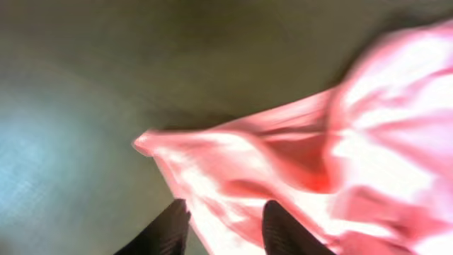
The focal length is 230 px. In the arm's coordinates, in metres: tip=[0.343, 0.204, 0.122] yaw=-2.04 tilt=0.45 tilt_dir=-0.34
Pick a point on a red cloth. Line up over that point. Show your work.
Red cloth: pixel (343, 154)
Going straight down, the gripper lands at: (233, 165)
Gap right in the picture ≈ 0.104 m
Gap up in the picture ≈ 0.012 m
Picture right, in the arm's axes = (cos(yaw), sin(yaw)) = (cos(-2.04), sin(-2.04)) = (-0.452, -0.892)
Picture up, in the arm's axes = (-sin(yaw), cos(yaw)) = (0.892, -0.452)
Move = gap right · picture right + gap up · picture up = 0.104 · (-0.452, -0.892) + 0.012 · (0.892, -0.452) = (-0.036, -0.098) m
New position = tip + move = (0.343, 0.204) + (-0.036, -0.098) = (0.307, 0.106) m
Length of the move = √((-0.036)² + (-0.098)²) = 0.104 m
Already lined up (within 0.02 m)? 0.104 ≥ 0.02, so no
